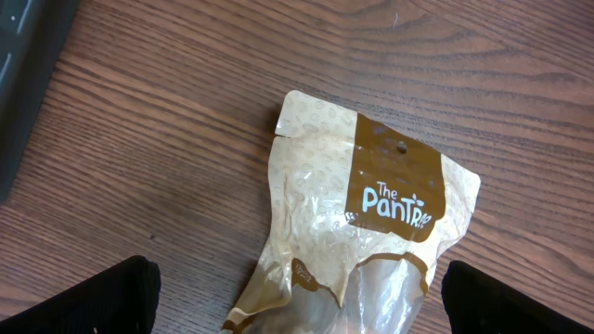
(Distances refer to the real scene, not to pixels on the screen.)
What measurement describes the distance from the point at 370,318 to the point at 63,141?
0.756 feet

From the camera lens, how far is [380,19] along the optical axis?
214 mm

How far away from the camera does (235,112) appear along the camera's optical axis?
0.209 m

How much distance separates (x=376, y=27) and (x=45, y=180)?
0.832 feet

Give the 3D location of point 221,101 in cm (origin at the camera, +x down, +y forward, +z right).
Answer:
(-4.6, 20.9, -5.3)

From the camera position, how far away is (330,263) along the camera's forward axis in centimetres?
15.9

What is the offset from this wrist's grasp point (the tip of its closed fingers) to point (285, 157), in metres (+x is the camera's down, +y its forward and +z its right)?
(-0.039, 0.063, -0.006)

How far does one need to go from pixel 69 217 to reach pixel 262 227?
0.434 ft

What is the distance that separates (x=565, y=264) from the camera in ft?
0.712

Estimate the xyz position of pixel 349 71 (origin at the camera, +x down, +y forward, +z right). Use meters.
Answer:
(-0.068, 0.213, 0.036)

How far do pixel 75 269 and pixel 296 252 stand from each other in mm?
156

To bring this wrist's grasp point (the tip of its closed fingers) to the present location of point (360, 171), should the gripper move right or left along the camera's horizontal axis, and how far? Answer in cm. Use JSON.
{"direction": "right", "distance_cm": 3.4}

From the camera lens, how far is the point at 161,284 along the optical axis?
20.6cm

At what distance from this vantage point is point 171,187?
207 millimetres

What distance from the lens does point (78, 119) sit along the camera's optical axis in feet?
0.673

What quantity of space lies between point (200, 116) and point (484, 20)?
215 millimetres

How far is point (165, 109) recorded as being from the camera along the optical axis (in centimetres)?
20.7

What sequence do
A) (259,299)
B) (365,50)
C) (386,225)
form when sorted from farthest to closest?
(365,50) > (259,299) > (386,225)

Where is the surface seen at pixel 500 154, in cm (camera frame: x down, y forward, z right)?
(-1.0, 21.6, 14.6)

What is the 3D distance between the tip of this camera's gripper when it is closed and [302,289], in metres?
0.100

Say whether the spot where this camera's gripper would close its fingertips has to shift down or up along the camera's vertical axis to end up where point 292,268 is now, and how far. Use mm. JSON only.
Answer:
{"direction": "down", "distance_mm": 28}

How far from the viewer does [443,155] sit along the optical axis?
199 mm

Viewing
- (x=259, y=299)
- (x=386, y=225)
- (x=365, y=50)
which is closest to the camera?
(x=386, y=225)

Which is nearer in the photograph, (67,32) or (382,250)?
(382,250)

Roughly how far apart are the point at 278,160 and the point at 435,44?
0.149m

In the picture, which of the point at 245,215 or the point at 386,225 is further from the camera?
the point at 245,215
